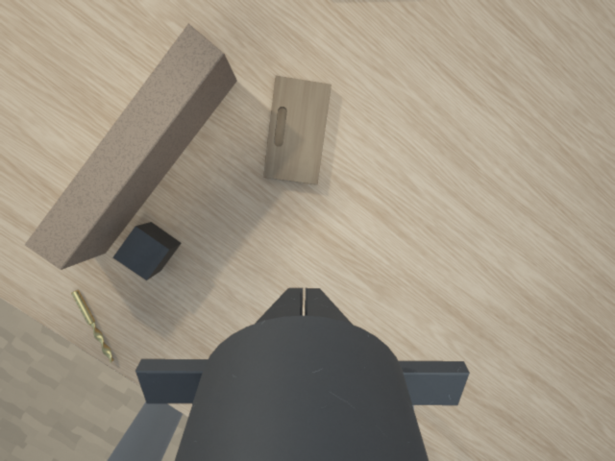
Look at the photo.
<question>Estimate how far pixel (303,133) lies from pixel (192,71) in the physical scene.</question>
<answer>3.9 inches</answer>
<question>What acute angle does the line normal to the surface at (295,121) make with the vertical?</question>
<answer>0°</answer>
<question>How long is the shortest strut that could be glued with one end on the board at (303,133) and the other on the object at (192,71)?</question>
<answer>1.3 inches</answer>
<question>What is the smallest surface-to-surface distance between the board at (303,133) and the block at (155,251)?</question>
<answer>3.8 inches</answer>
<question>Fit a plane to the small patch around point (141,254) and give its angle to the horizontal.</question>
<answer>0°</answer>
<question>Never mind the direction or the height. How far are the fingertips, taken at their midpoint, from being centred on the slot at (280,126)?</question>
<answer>4.1 inches</answer>
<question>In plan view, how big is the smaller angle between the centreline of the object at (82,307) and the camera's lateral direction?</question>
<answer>68°</answer>
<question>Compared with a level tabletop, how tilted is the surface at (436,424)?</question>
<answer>0°</answer>
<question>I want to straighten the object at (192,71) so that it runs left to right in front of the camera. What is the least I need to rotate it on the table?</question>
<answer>51°</answer>
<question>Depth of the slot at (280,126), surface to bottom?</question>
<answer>0.3 inches</answer>
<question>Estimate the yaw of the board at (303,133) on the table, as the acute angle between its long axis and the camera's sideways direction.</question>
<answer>82°</answer>
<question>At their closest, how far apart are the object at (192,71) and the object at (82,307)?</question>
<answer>1.7 inches</answer>
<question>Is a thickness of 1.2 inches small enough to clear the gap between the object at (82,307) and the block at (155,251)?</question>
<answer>yes</answer>
